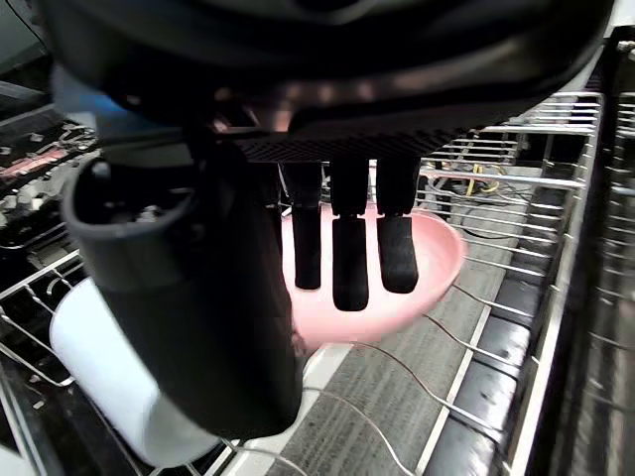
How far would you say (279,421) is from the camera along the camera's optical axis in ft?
0.247

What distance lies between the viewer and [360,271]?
0.137 metres

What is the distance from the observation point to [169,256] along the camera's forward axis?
0.049 metres

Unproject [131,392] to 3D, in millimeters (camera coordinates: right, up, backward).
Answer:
(-96, -76, -151)

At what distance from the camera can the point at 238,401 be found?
0.067 m

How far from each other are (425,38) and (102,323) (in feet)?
0.712

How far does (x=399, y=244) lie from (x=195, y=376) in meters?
0.099

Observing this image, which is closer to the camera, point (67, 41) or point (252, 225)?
point (67, 41)

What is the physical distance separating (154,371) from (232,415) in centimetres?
2.0

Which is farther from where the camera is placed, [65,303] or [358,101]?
[65,303]

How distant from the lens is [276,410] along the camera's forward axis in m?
0.074

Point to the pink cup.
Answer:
(432, 262)

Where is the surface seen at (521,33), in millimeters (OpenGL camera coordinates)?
(28, 29, -41)

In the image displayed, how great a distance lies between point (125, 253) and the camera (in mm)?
48

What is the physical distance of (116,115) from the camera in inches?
1.95

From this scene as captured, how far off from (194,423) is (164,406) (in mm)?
105

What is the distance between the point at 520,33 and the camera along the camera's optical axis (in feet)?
0.135

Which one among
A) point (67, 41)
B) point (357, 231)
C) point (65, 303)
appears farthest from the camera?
point (65, 303)
